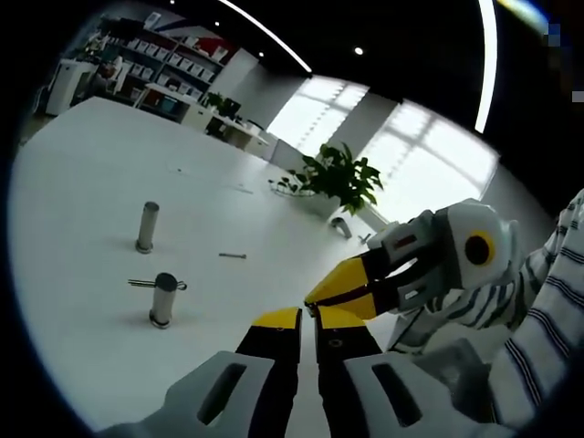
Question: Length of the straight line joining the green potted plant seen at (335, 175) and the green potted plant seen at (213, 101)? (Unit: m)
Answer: ~2.866 m

